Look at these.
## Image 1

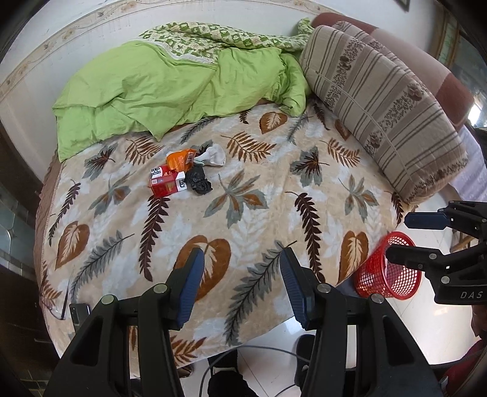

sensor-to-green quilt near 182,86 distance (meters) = 0.527
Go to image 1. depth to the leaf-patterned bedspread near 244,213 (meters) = 0.440
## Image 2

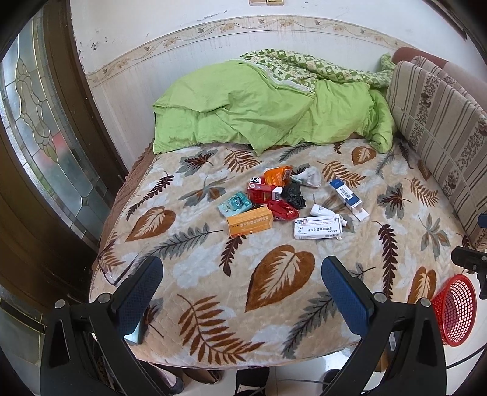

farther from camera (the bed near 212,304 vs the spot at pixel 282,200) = spot at pixel 282,200
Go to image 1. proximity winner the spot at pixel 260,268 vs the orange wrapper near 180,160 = spot at pixel 260,268
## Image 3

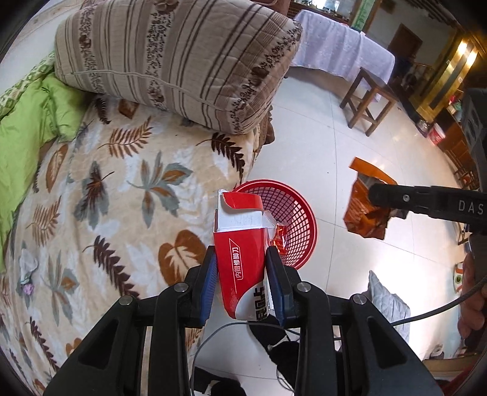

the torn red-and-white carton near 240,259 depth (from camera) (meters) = 0.109
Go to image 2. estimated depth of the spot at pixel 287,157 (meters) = 0.643
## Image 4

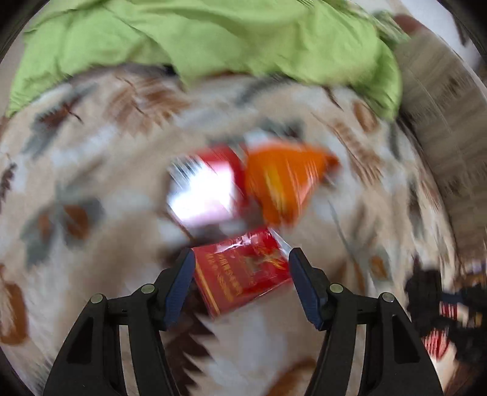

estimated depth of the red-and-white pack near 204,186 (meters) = 0.147
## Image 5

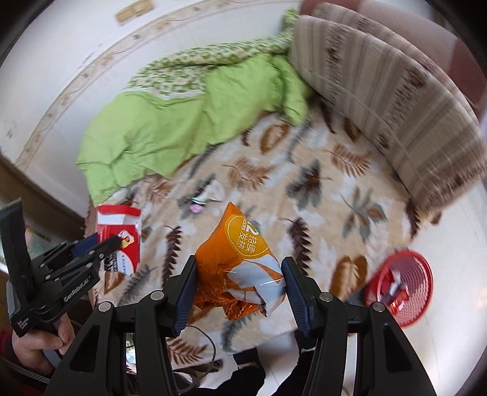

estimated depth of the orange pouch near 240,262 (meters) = 0.104
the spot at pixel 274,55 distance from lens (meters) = 0.596
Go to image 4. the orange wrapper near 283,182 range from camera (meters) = 0.126
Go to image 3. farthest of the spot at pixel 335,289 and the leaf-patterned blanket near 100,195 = spot at pixel 335,289
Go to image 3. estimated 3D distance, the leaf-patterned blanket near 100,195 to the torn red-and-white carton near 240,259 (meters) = 0.411
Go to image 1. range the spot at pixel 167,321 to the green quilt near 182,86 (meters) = 0.668
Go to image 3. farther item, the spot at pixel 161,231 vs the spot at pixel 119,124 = spot at pixel 119,124
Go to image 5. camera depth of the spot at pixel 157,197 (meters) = 0.656
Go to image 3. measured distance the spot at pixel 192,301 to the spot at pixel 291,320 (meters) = 0.043
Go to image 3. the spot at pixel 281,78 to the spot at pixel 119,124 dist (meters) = 0.471
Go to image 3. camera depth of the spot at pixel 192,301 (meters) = 0.072
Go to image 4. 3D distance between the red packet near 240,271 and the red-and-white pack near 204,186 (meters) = 0.072
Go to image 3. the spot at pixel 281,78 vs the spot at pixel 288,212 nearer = spot at pixel 281,78
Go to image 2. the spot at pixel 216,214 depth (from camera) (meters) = 0.491
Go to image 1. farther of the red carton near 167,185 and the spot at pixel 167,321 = red carton near 167,185
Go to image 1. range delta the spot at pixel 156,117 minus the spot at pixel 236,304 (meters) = 0.195
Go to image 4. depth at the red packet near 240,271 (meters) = 0.131
